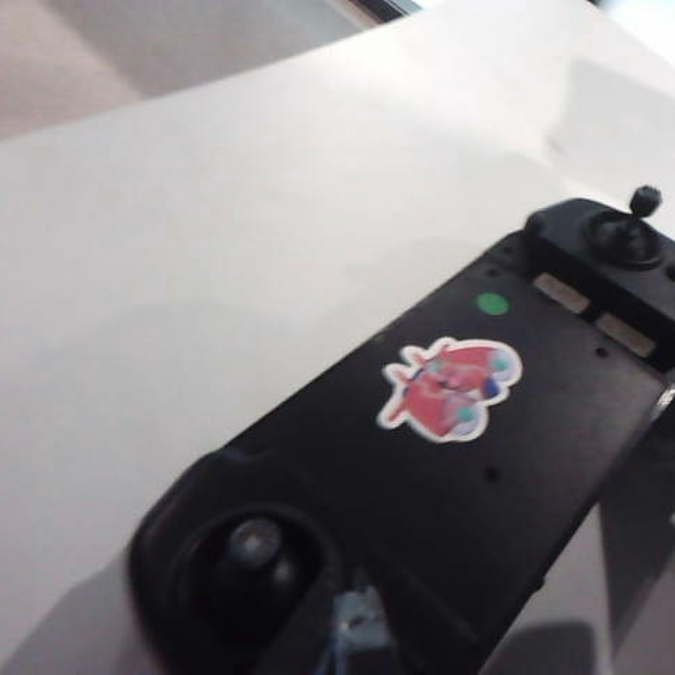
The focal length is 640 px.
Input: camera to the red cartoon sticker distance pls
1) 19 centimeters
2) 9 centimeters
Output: 1
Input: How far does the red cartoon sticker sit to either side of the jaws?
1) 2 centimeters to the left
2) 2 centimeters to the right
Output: 2
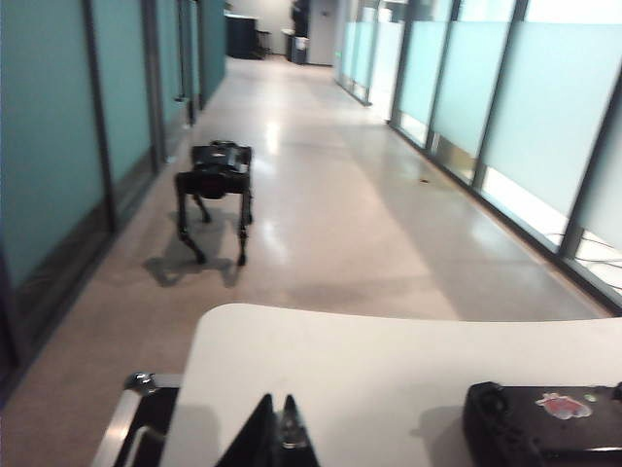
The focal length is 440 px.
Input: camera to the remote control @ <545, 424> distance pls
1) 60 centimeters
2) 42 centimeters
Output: 2
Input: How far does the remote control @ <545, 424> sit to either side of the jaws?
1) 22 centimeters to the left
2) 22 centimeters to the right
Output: 2
